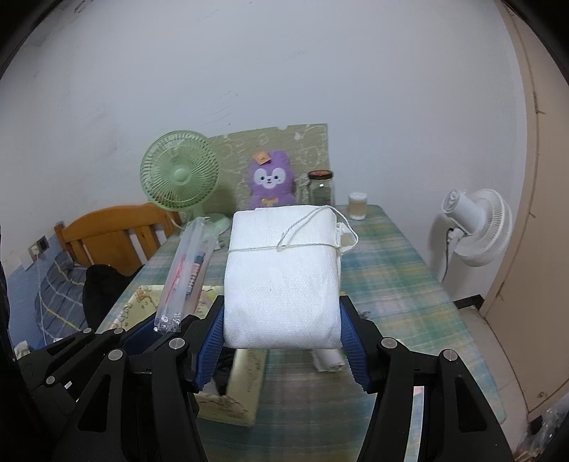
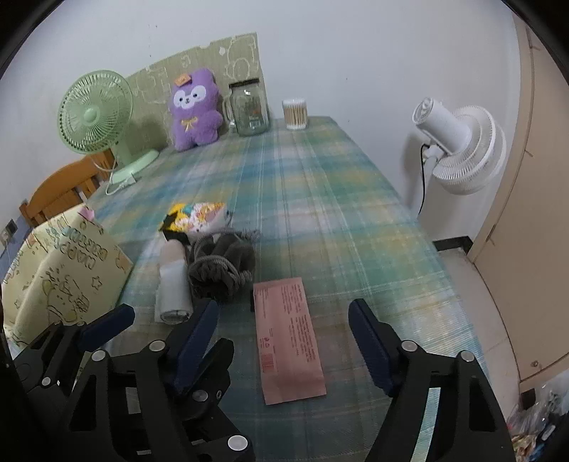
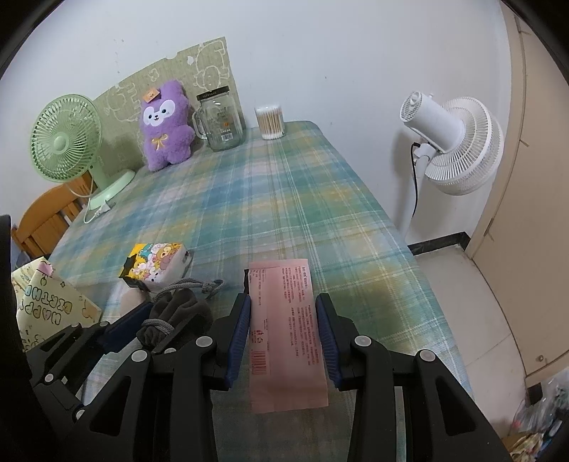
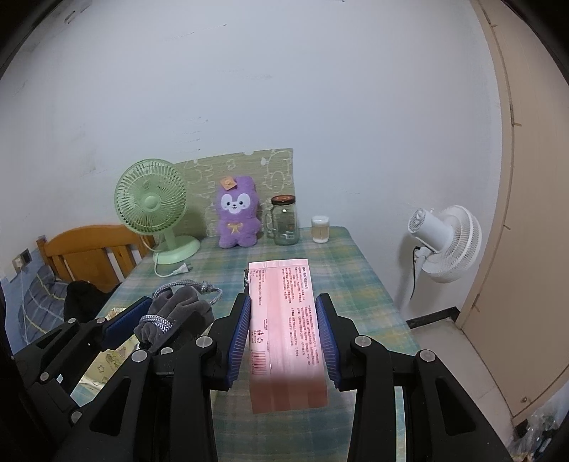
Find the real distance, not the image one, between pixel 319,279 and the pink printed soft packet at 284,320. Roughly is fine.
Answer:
approximately 41 cm
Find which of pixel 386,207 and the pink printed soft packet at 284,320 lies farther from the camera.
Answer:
pixel 386,207
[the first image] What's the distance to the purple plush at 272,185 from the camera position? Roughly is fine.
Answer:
approximately 63 cm
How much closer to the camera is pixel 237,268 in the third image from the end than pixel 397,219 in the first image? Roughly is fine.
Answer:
59 cm
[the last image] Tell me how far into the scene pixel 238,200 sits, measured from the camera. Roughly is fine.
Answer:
approximately 66 cm
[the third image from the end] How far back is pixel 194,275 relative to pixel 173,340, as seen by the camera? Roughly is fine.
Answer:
approximately 8 cm
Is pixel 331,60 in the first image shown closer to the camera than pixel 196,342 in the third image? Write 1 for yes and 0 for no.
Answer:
0
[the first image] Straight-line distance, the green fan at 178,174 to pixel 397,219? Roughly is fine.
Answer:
approximately 76 cm
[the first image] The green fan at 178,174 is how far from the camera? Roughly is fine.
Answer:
approximately 48 cm
